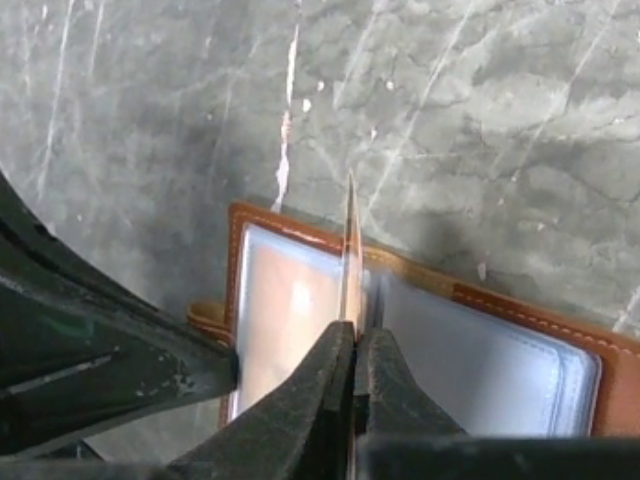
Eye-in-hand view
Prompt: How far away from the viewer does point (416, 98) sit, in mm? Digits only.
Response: 195

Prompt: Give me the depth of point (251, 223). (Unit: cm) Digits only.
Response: 24.7

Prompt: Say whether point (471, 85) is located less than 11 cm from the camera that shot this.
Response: no

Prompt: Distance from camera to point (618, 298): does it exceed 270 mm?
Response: no

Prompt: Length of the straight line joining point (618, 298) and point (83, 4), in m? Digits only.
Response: 0.276

